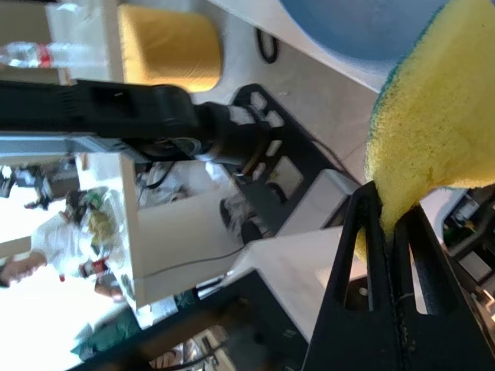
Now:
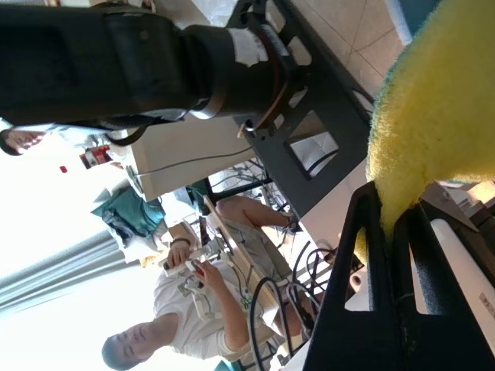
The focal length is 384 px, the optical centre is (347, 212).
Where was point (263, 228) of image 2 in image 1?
hidden
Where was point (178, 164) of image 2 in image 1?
[171, 268]
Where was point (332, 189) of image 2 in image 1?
[298, 205]
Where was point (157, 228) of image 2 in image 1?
hidden
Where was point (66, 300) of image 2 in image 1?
out of view
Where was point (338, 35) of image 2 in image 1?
hidden
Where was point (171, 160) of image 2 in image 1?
[164, 266]
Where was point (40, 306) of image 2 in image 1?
out of view
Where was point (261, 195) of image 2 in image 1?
hidden
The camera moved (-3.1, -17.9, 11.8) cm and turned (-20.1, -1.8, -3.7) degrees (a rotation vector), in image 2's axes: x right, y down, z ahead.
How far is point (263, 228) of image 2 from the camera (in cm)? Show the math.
In image 1: hidden, so can't triangulate
Depth by eye: about 214.9 cm
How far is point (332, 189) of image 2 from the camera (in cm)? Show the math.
In image 1: (298, 205)
Lens distortion: small
Without the rotation = (298, 205) rotated by (20.1, 1.8, 3.7) degrees = (312, 61)
Shift in y = 61 - 189 = -128 px
Pixels from centre = 61 - 212 = -151 px
Depth = (focal length * move down - pixels from centre * move ahead) / shift = (384 * (-17.9) - (-151) * 11.8) / (-128) = (-6873.6 - (-1781.8)) / (-128) = -5091.8 / (-128) = 39.8 cm
